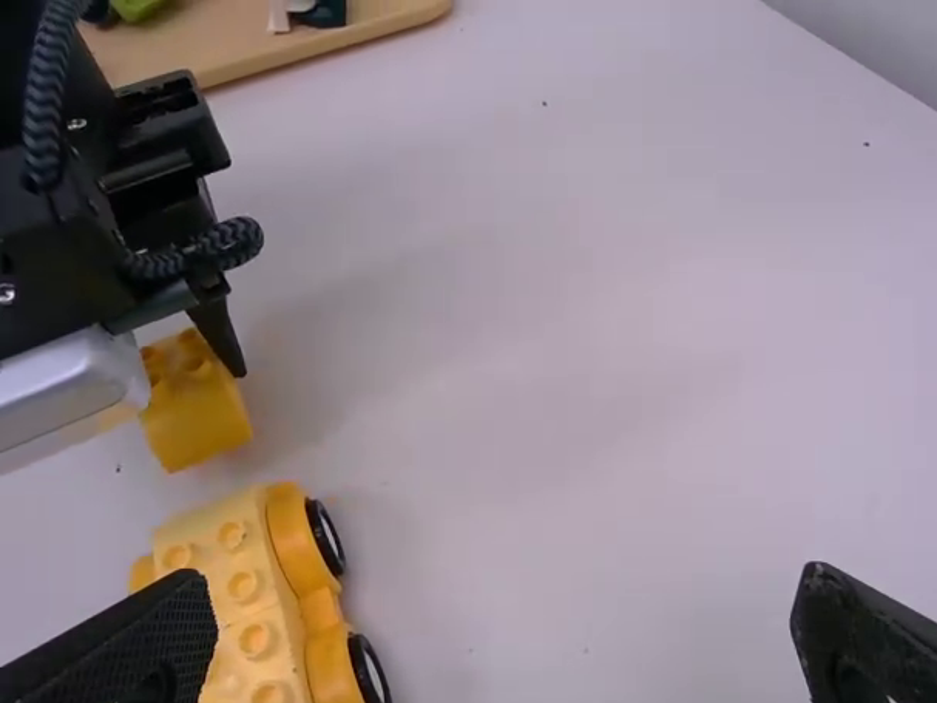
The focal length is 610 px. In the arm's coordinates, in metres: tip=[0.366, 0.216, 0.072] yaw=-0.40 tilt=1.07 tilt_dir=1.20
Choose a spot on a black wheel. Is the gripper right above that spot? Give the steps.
Black wheel: pixel (324, 532)
Where the gripper would land: (522, 699)
Error right in the image ~ -0.060 m
Error up in the image ~ 0.045 m
Image right, in the arm's axes = (cos(yaw), sin(yaw)) = (cos(-0.40), sin(-0.40)) = (0.921, -0.389)
Image up, in the arm's axes = (-sin(yaw), cos(yaw)) = (0.389, 0.921)
Move = error right * image right + error up * image up = -0.060 * (0.921, -0.389) + 0.045 * (0.389, 0.921) = (-0.038, 0.065) m
New position = tip + move = (0.366, 0.216) + (-0.038, 0.065) = (0.328, 0.281) m
Distance to move = sqrt((-0.038)**2 + 0.065**2) = 0.075 m
Lined up (within 0.02 m)? 0.075 >= 0.02, so no
